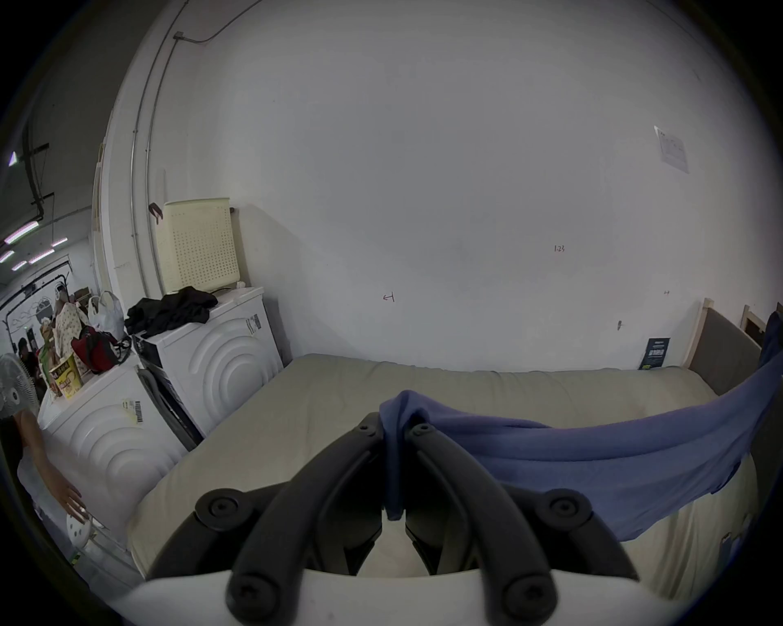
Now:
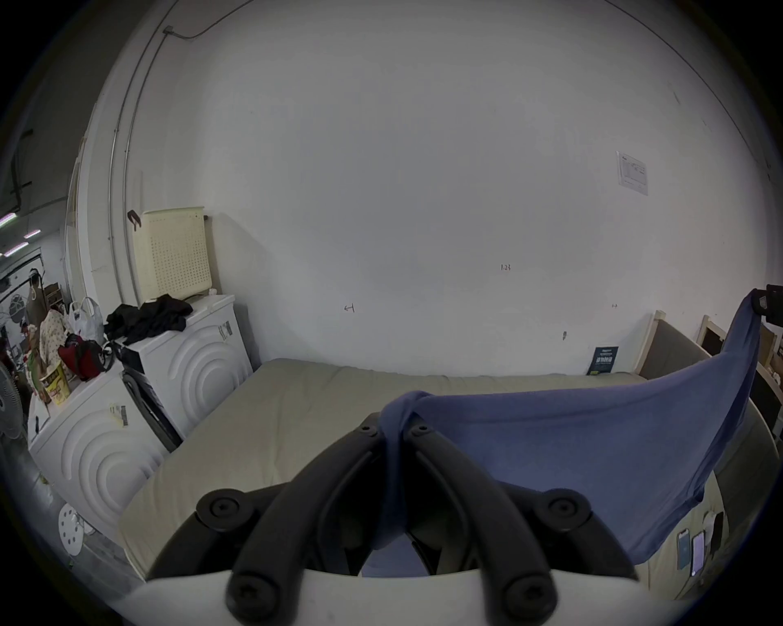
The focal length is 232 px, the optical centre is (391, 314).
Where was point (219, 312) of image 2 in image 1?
[246, 305]
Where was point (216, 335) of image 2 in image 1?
[243, 329]
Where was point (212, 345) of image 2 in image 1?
[239, 339]
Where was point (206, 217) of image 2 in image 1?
[232, 208]
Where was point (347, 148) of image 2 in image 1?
[379, 126]
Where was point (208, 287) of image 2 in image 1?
[236, 280]
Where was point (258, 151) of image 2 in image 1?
[284, 138]
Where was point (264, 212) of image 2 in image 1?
[293, 198]
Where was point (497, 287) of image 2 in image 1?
[550, 271]
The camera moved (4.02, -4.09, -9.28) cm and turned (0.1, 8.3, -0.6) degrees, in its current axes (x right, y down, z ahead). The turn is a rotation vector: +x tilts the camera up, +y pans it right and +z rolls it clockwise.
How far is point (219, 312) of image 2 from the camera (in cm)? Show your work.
In image 1: (246, 305)
Lens distortion: too large to triangulate
Depth ≈ 90.8 cm
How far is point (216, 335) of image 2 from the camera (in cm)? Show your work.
In image 1: (243, 329)
Lens distortion: too large to triangulate
Depth ≈ 88.7 cm
